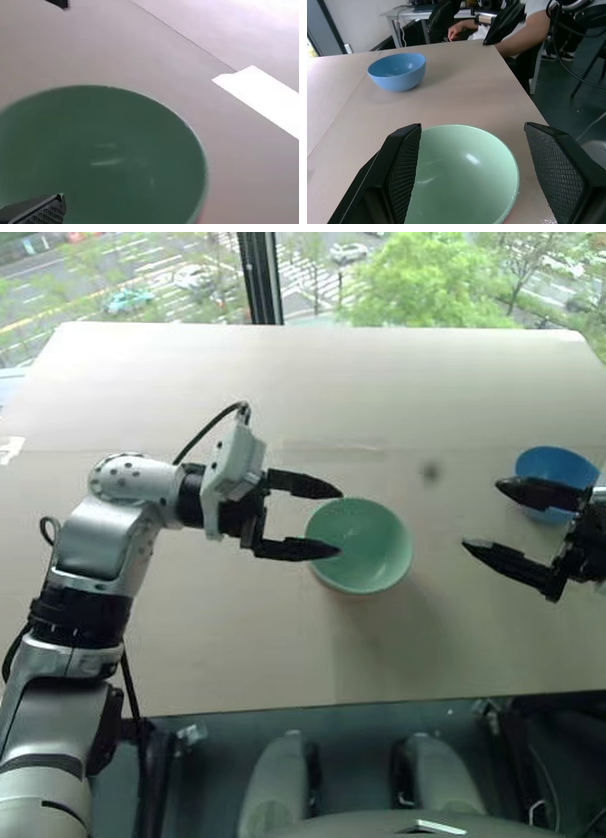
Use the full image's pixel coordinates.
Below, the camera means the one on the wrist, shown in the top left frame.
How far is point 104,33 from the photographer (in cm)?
48.6

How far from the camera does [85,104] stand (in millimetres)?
277

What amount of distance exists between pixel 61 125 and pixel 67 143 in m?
0.01

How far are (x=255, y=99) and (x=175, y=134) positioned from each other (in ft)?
0.55

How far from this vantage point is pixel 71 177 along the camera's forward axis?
10.64 inches

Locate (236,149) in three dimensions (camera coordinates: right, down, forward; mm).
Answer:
(70, 31, 343)

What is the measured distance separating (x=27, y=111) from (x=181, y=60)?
8.98 inches

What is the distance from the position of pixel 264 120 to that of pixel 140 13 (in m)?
0.23

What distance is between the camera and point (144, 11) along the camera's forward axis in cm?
53.8

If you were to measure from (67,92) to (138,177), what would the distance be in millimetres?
69

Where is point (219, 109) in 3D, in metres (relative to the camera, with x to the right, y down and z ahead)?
(0.063, -0.002, 0.386)

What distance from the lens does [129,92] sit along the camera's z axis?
0.27 metres

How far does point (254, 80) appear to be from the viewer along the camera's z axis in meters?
0.43

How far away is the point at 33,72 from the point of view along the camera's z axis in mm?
410

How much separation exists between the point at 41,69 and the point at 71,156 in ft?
0.55

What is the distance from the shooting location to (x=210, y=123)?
1.209 feet

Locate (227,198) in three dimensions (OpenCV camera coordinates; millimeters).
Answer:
(56, 62, 299)

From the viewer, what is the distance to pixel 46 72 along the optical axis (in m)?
0.41
